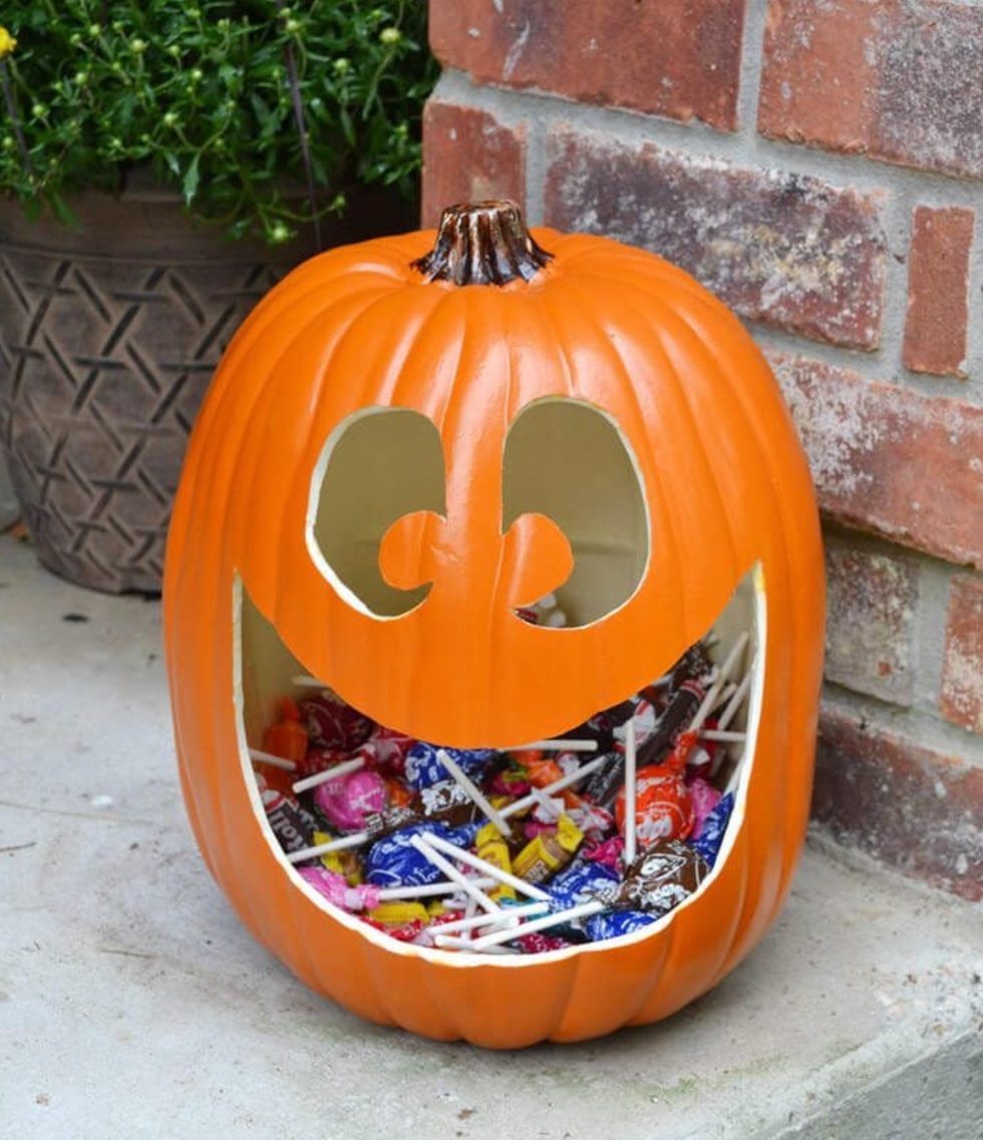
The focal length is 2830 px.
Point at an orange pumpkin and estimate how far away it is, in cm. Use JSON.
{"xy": [460, 527], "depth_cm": 130.4}
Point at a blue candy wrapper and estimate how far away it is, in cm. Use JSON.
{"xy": [407, 858], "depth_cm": 145.1}
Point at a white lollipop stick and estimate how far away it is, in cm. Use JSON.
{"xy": [532, 925], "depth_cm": 137.9}
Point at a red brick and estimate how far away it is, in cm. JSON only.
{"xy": [732, 231], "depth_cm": 150.3}
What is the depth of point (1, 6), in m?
1.73
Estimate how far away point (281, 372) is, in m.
1.35
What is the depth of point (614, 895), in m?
1.39
